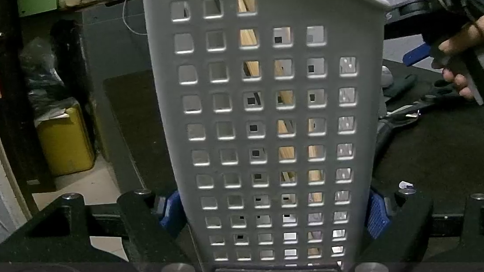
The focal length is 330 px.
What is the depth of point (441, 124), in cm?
32.9
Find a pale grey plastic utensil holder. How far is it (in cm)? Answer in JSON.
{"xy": [270, 192], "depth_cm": 10.4}
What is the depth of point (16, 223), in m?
0.677
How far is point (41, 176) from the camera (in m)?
1.311
